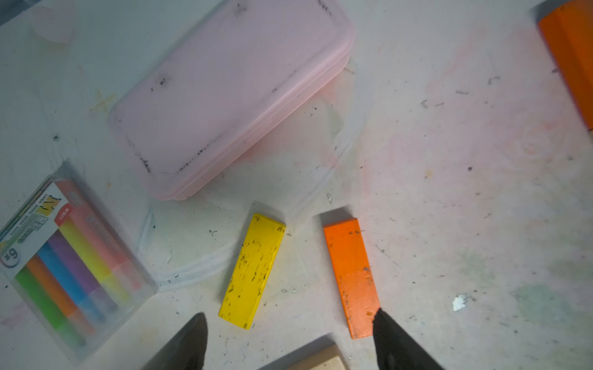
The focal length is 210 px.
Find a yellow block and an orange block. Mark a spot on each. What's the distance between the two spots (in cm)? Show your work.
Yellow block: pixel (264, 235), depth: about 17.5 cm
Orange block: pixel (346, 249), depth: about 16.8 cm
Offset across the image: about 6.8 cm
Depth offset = 17.5 - 16.8 = 0.7 cm
Distance = sqrt(offset across the image^2 + depth offset^2) = sqrt(6.8^2 + 0.7^2) = 6.8 cm
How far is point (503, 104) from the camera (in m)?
0.168
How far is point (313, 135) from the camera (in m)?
0.181
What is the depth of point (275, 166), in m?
0.185
